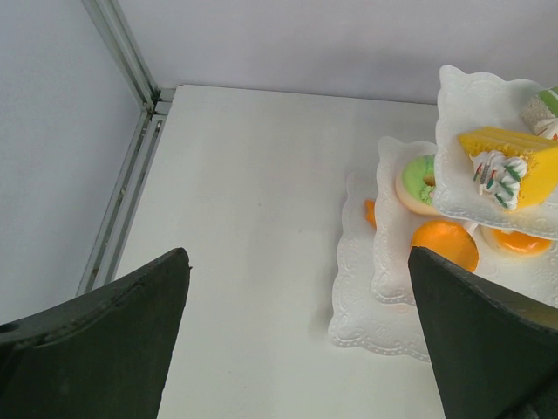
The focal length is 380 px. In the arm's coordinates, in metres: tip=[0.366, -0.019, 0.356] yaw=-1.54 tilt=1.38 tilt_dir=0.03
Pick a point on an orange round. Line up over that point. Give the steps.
Orange round: at (441, 235)
Going straight down, the gripper lands at: (300, 361)
Error right in the picture ~ 0.135 m
Error up in the picture ~ 0.092 m
Picture right, in the arm's axes = (cos(yaw), sin(yaw)) = (cos(-1.54), sin(-1.54)) = (0.031, -1.000)
Picture up, in the arm's axes = (-sin(yaw), cos(yaw)) = (1.000, 0.031)
Move = error right * picture right + error up * picture up = 0.135 * (0.031, -1.000) + 0.092 * (1.000, 0.031) = (0.096, -0.132) m
New position = tip + move = (0.366, -0.019) + (0.096, -0.132) = (0.462, -0.151) m
Length of the move = sqrt(0.096**2 + (-0.132)**2) = 0.163 m
Lined up before the move (within 0.02 m)? 0.163 >= 0.02, so no
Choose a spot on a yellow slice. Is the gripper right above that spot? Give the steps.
Yellow slice: at (544, 153)
Going straight down, the gripper lands at: (300, 361)
Error right in the picture ~ 0.151 m
Error up in the picture ~ 0.082 m
Picture right, in the arm's axes = (cos(yaw), sin(yaw)) = (cos(-1.54), sin(-1.54)) = (0.031, -1.000)
Picture up, in the arm's axes = (-sin(yaw), cos(yaw)) = (1.000, 0.031)
Move = error right * picture right + error up * picture up = 0.151 * (0.031, -1.000) + 0.082 * (1.000, 0.031) = (0.087, -0.148) m
New position = tip + move = (0.366, -0.019) + (0.087, -0.148) = (0.453, -0.167) m
Length of the move = sqrt(0.087**2 + (-0.148)**2) = 0.172 m
Lined up (within 0.02 m)? 0.172 >= 0.02, so no
